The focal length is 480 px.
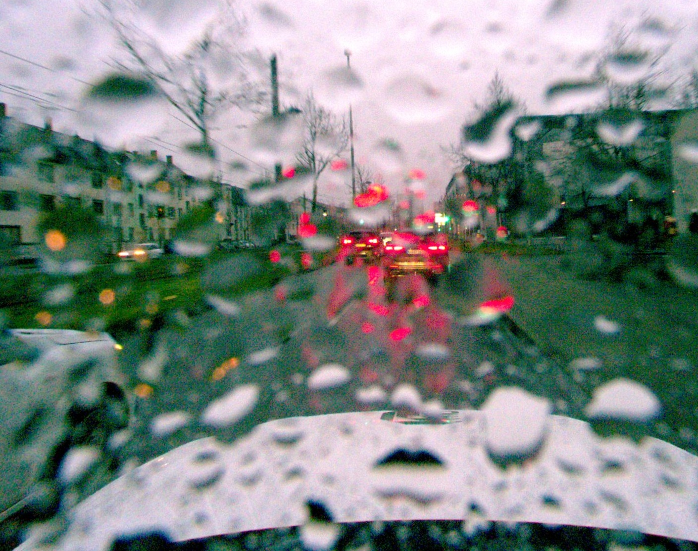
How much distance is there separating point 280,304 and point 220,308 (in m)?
1.32

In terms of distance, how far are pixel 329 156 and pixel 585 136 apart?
56.3 ft

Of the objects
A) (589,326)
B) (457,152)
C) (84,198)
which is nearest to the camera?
(589,326)

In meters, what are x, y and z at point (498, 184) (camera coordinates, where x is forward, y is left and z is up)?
(29.53, -9.70, 5.75)

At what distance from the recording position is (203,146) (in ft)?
45.9

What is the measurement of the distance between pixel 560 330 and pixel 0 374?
6220mm

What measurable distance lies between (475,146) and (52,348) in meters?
29.9

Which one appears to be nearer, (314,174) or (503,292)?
(503,292)

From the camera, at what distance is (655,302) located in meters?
7.89

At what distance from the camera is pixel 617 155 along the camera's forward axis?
1122 inches

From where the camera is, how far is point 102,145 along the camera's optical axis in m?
28.5

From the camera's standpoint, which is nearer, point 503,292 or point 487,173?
point 503,292

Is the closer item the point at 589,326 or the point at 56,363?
the point at 56,363

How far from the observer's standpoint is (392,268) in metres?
12.8

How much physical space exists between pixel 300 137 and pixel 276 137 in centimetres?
778

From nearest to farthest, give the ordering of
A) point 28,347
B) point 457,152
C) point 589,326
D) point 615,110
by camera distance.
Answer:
1. point 28,347
2. point 589,326
3. point 615,110
4. point 457,152

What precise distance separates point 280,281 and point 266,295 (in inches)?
121

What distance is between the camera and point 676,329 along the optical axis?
596cm

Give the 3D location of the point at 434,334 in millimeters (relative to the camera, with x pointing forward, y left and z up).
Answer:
(12497, -2299, -1492)

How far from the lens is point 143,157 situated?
29397 millimetres

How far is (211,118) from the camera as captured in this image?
14.1 metres

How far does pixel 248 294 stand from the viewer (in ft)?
41.3

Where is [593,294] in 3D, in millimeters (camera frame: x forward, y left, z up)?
(9435, -5082, -394)
